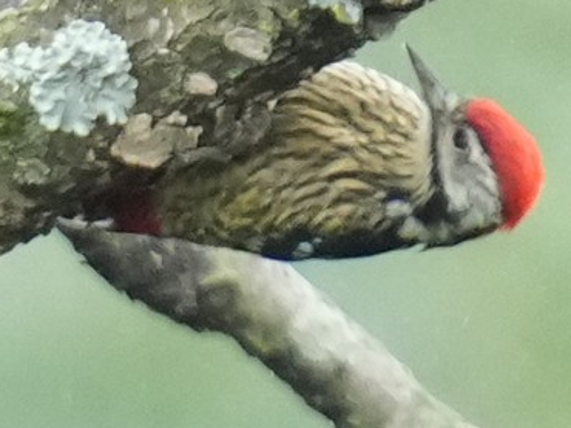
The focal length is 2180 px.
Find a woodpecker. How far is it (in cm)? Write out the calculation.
Pixel: (354, 172)
Endpoints: (113, 209), (536, 144)
Size in pixels = √((536 - 113)² + (209 - 144)²) = 428 px
True size ≈ 12.2 cm
Distance from the camera = focal length × true size / size in pixels = 2180 × 12.2 / 428 = 62.1 cm
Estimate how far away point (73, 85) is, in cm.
46.5
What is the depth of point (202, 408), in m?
0.708
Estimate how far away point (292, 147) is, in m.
0.596
